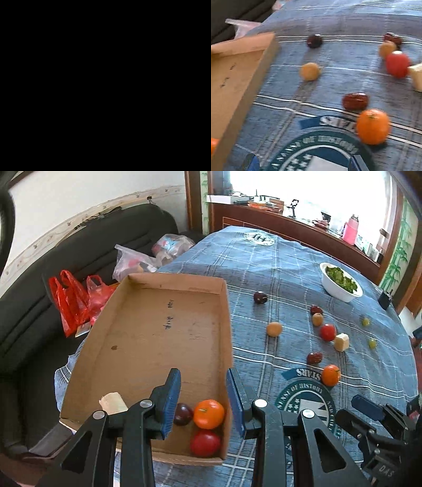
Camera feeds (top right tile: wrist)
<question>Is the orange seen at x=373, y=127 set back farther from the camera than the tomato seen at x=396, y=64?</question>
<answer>No.</answer>
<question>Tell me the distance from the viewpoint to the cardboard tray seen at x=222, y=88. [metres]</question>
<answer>About 0.327 metres.</answer>
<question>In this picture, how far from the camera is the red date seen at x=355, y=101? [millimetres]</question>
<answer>Roughly 206 millimetres.</answer>
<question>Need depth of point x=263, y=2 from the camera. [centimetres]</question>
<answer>Looks like 115.6 centimetres.</answer>
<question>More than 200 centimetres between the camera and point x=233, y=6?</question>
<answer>No.</answer>
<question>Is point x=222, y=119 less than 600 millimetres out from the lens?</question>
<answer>Yes.</answer>
